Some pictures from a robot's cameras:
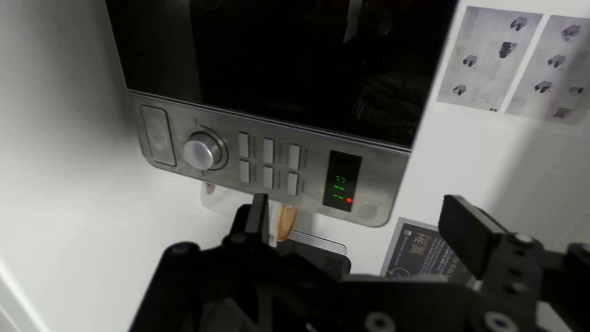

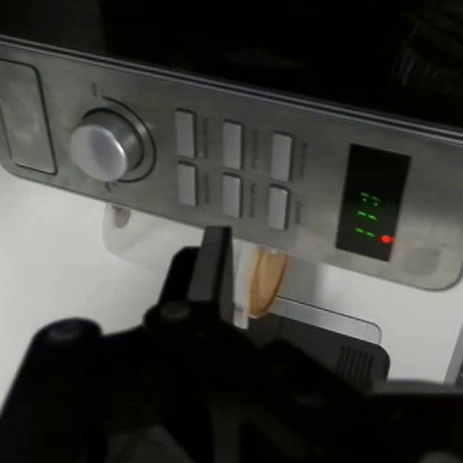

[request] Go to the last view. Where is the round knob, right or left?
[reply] left
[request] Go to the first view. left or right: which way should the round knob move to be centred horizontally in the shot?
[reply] right
